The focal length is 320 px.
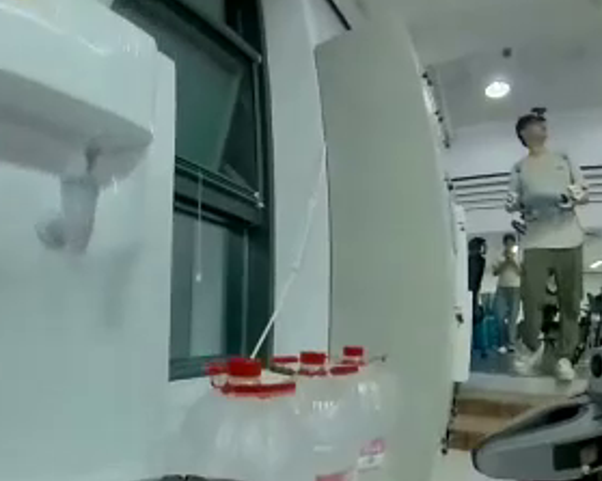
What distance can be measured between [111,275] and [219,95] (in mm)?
1523

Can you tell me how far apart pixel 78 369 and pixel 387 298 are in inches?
43.64

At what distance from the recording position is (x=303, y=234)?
4.567 feet

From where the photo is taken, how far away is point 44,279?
178 mm

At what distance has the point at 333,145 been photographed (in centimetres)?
142.2

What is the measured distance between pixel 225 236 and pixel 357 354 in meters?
0.798

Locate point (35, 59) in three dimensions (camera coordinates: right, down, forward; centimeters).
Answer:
(-16.0, -13.4, 16.4)

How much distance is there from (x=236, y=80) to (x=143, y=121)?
62.15 inches

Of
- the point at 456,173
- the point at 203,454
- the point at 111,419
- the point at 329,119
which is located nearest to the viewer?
the point at 111,419

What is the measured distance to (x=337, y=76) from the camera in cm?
147.5

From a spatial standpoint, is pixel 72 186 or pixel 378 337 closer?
pixel 72 186

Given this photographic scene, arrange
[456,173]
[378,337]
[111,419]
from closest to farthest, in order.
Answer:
1. [111,419]
2. [378,337]
3. [456,173]

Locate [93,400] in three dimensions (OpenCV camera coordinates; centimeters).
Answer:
(-15.1, 11.9, 19.0)

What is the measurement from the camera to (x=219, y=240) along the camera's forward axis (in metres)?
1.460

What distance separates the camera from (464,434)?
1.458 metres

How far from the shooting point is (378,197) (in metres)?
1.287

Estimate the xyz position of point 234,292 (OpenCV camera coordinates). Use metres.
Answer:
(-0.295, 0.231, 1.455)

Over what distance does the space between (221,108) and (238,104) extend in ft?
0.345

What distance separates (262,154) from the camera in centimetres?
152.6

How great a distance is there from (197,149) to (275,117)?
1.341 feet

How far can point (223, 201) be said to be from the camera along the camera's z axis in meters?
1.259

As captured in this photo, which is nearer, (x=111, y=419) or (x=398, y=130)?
(x=111, y=419)
